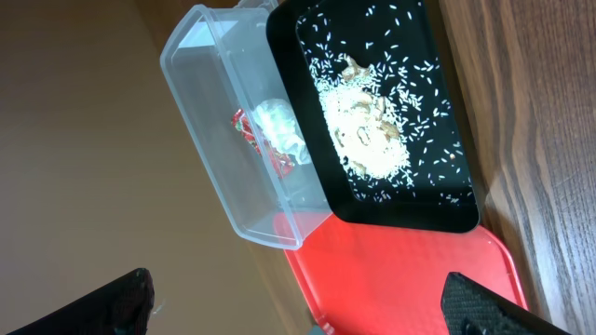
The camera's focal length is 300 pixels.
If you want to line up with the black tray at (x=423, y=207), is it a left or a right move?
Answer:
I'm going with right.
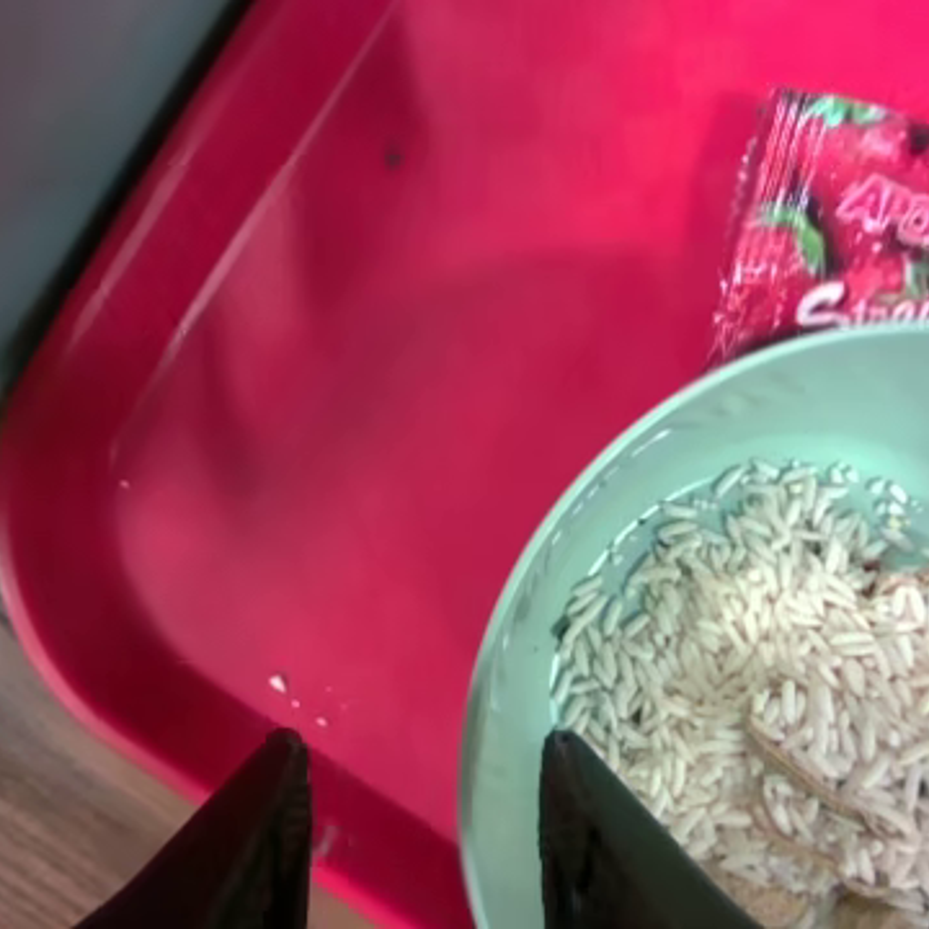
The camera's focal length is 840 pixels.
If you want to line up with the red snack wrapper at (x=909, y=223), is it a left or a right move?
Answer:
I'm going with right.
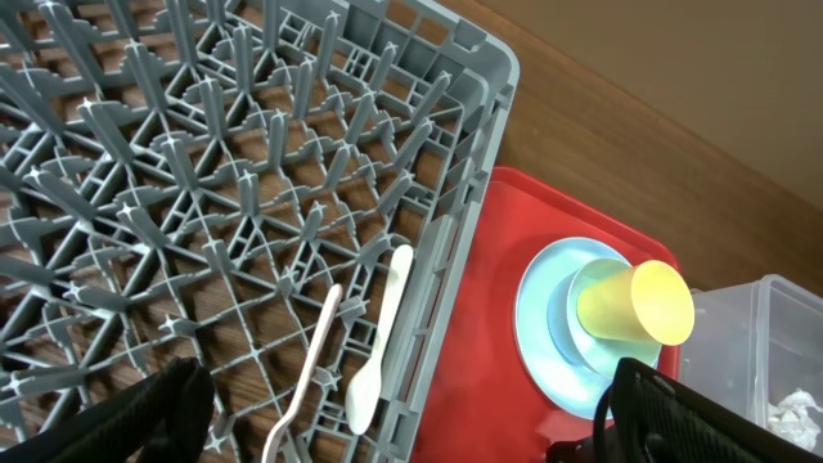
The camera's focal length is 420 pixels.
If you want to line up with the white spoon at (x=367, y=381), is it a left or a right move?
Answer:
I'm going with left.
